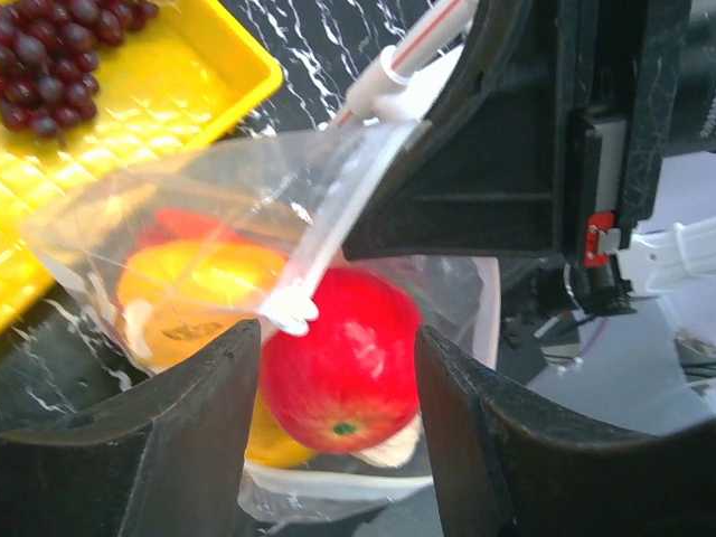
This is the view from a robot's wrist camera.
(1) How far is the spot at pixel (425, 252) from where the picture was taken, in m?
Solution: 0.186 meters
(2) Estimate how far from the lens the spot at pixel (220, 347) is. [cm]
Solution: 11.5 centimeters
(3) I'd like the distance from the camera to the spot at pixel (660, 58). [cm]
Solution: 12.5 centimeters
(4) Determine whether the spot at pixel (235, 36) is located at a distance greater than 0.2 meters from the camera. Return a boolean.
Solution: True
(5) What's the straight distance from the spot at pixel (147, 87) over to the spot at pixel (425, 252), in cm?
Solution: 38.5 centimeters
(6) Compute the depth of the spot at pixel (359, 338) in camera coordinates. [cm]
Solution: 17.8 centimeters
